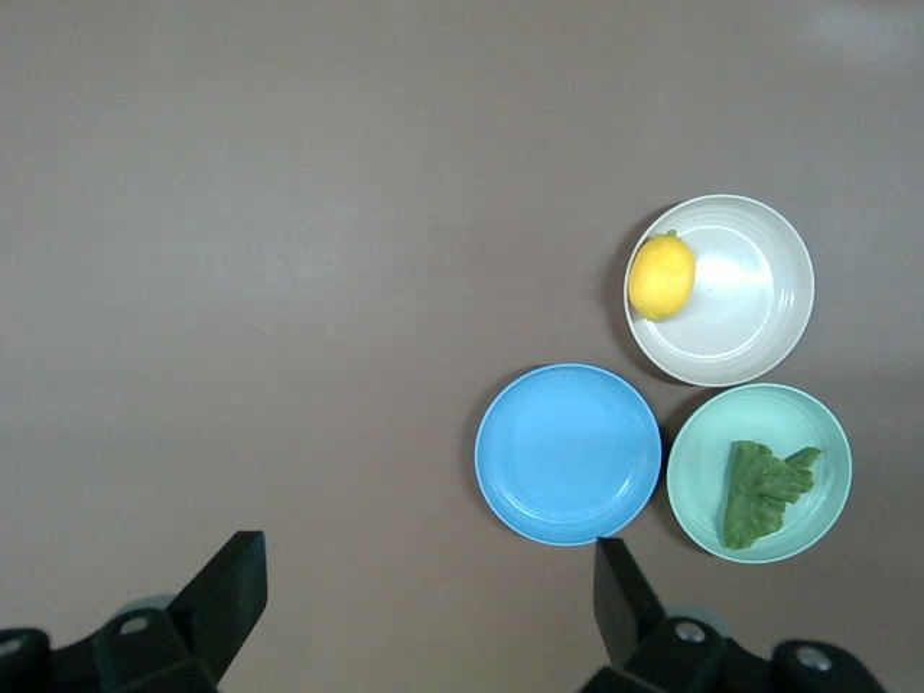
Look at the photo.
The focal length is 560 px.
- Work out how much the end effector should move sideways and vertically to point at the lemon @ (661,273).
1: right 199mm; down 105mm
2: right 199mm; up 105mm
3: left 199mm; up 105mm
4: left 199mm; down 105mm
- 2
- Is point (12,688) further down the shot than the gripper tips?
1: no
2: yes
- 2
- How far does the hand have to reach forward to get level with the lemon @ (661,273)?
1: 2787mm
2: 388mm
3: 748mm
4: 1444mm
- 2
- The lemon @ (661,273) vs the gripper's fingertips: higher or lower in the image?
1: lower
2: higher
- 2
